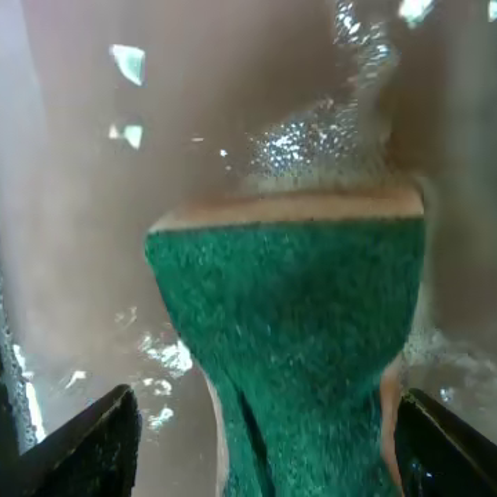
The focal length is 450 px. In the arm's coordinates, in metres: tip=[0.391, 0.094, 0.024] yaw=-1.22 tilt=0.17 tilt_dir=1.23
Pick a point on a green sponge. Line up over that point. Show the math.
Green sponge: at (289, 294)
Where the gripper would land: (265, 407)
Error right in the picture ≈ 0.005 m
Error up in the picture ≈ 0.027 m
Picture right, in the arm's axes = (cos(yaw), sin(yaw)) = (cos(-1.22), sin(-1.22)) = (0.344, -0.939)
Picture up, in the arm's axes = (-sin(yaw), cos(yaw)) = (0.939, 0.344)
Move = error right × picture right + error up × picture up = 0.005 × (0.344, -0.939) + 0.027 × (0.939, 0.344) = (0.027, 0.005) m
Target = tip + move = (0.391, 0.094) + (0.027, 0.005) = (0.418, 0.099) m
Distance to move = √(0.027² + 0.005²) = 0.027 m
Already lined up (within 0.02 m)? 0.027 ≥ 0.02, so no
